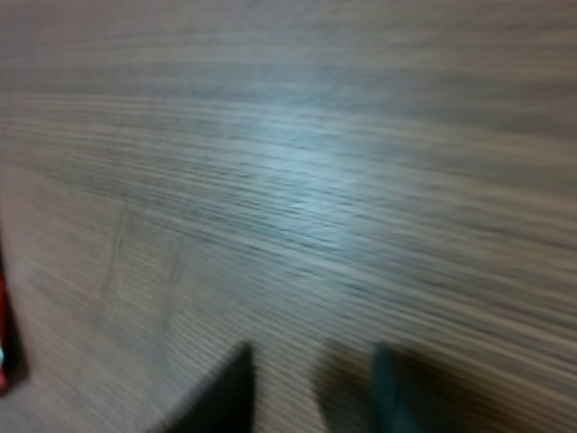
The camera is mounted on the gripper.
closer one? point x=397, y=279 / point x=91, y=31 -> point x=397, y=279
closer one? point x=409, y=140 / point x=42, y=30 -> point x=409, y=140
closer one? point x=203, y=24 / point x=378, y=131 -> point x=378, y=131
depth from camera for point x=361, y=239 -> around 10.2cm
